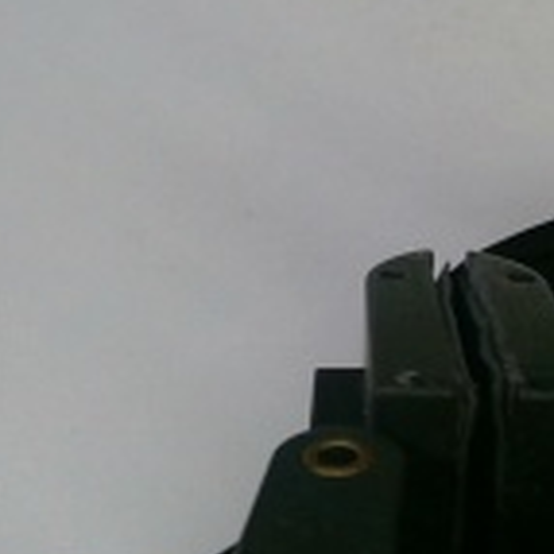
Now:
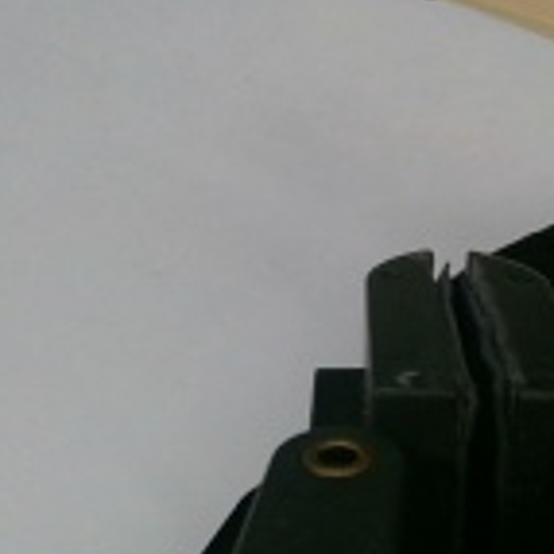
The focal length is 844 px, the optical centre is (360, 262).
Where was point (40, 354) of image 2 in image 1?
[108, 315]
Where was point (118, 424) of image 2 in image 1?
[212, 404]
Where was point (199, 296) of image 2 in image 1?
[303, 244]
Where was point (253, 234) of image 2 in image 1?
[365, 169]
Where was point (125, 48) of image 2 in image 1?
out of view
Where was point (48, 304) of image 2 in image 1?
[114, 252]
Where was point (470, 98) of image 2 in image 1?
out of view
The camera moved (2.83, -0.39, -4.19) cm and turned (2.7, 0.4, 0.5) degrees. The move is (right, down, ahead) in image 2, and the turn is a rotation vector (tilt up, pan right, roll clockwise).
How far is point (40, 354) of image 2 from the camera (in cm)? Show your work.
Match in image 1: (108, 315)
Lens distortion: small
Corrected for the turn = (108, 315) rotated by (-2.7, -0.4, -0.5) degrees = (101, 357)
Disparity in x = 101 - 40 = 61 px
Pixels from centre = 101 - 360 = -259 px
Depth = (focal length * move right - pixels from centre * move ahead) / disparity = (844 * 2.83 - (-259) * (-4.19)) / 61 = (2388.52 - 1085.21) / 61 = 1303.31 / 61 = 21.4 cm
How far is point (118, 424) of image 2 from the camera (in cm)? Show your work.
Match in image 1: (212, 404)
Lens distortion: small
Corrected for the turn = (212, 404) rotated by (-2.7, -0.4, -0.5) degrees = (206, 447)
Disparity in x = 206 - 118 = 88 px
Pixels from centre = 206 - 360 = -154 px
Depth = (focal length * move right - pixels from centre * move ahead) / disparity = (844 * 2.83 - (-154) * (-4.19)) / 88 = (2388.52 - 645.26) / 88 = 1743.26 / 88 = 19.8 cm
